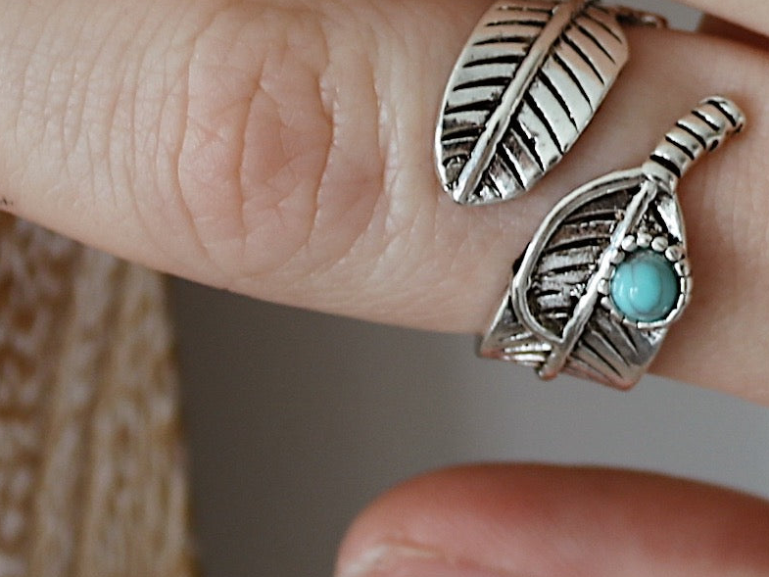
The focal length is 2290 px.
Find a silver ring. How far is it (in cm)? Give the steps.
Position in the image: (609, 265)
Endpoints: (538, 372), (724, 98)
Span in pixels = √((724 − 538)² + (372 − 98)²) = 331 px
Physical span ≈ 2.1 cm
Depth = focal length × physical span ÷ span in pixels = 2290 × 2.1 ÷ 331 = 14.5 cm
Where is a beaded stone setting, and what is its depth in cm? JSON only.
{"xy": [647, 282], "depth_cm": 14.0}
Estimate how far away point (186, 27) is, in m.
0.144
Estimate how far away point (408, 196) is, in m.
0.144
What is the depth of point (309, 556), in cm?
18.7
